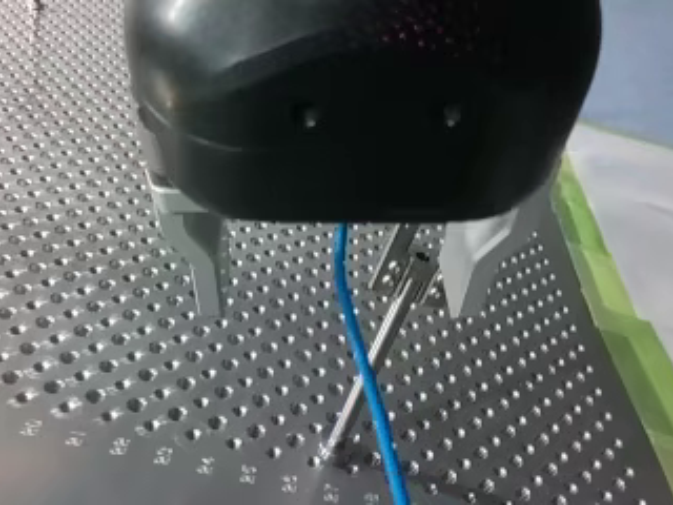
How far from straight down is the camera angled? Roughly 57°
